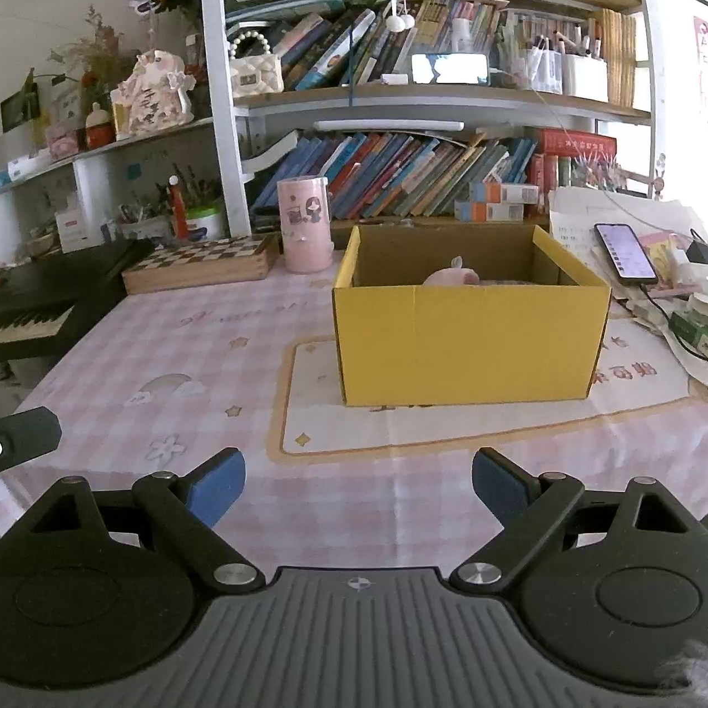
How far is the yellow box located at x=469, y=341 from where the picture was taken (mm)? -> 345
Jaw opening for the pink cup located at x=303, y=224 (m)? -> 0.085
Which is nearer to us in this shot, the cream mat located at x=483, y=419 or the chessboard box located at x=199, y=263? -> cream mat
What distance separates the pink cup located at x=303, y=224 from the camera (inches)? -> 26.7
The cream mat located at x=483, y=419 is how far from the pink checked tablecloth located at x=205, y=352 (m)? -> 0.342
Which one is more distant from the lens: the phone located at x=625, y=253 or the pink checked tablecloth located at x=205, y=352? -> phone
